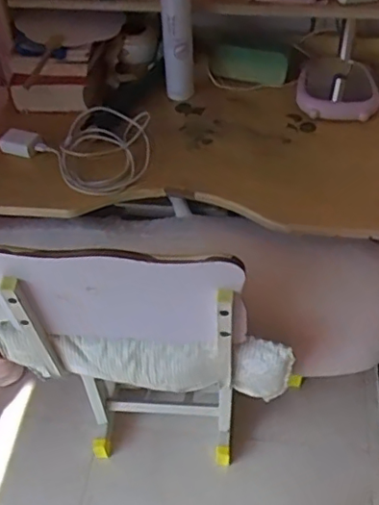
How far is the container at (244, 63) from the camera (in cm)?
113.1
